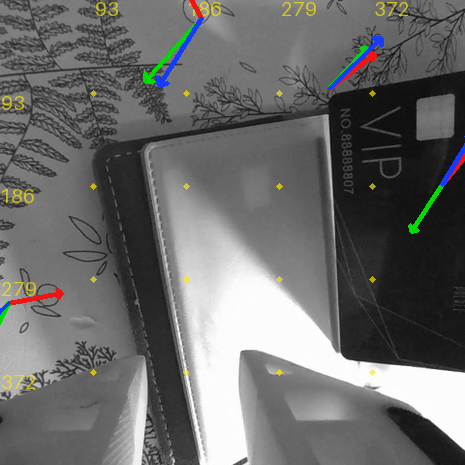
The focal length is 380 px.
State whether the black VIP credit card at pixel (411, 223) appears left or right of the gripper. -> right
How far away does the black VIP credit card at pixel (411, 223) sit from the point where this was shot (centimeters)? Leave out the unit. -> 9.9
